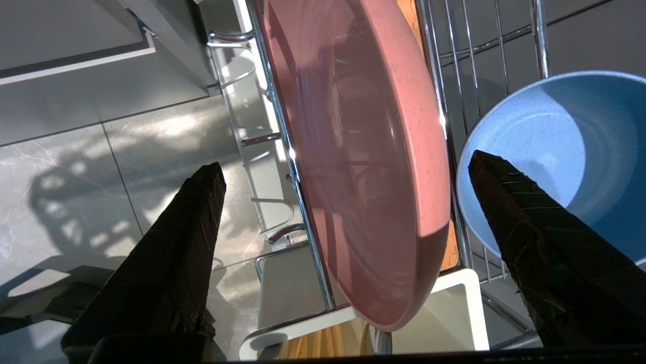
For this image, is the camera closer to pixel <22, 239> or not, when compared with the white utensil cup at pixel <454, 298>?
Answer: No.
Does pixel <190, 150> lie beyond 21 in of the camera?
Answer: Yes.
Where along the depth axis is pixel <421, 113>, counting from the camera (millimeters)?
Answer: 102 mm.
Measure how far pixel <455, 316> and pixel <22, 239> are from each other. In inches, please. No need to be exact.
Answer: 37 in.
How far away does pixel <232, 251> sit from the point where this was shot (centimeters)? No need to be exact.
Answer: 78 cm.
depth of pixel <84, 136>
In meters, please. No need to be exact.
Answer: 0.71 m.
